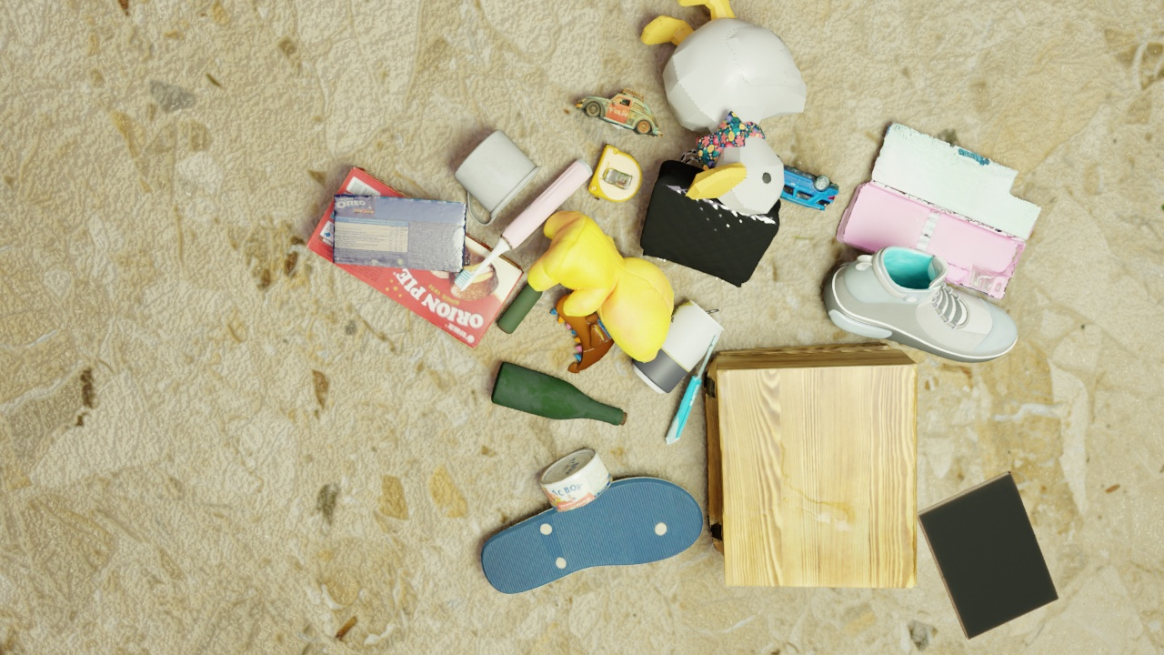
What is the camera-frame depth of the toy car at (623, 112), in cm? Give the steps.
Opposite edges: (575, 104), (662, 134)
Real size across the line of sight ≈ 11.1 cm
Size in pixels = sqrt((662 - 575)^2 + (134 - 104)^2) = 92 px
Focal length ≈ 830 px
Depth = focal length * real size / size in pixels = 830 * 11.1 / 92 = 100.1 cm
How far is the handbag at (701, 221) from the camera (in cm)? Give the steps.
Opposite edges: (648, 202), (771, 243)
Real size across the line of sight ≈ 15.8 cm
Size in pixels = sqrt((771 - 648)^2 + (243 - 202)^2) = 130 px
Depth = focal length * real size / size in pixels = 830 * 15.8 / 130 = 100.9 cm
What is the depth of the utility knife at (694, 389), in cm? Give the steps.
Opposite edges: (716, 334), (669, 444)
Real size across the line of sight ≈ 15.2 cm
Size in pixels = sqrt((716 - 669)^2 + (444 - 334)^2) = 120 px
Depth = focal length * real size / size in pixels = 830 * 15.2 / 120 = 105.1 cm
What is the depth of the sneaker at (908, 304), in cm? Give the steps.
Opposite edges: (825, 282), (1017, 333)
Real size across the line of sight ≈ 24.0 cm
Size in pixels = sqrt((1017 - 825)^2 + (333 - 282)^2) = 199 px
Depth = focal length * real size / size in pixels = 830 * 24.0 / 199 = 100.1 cm
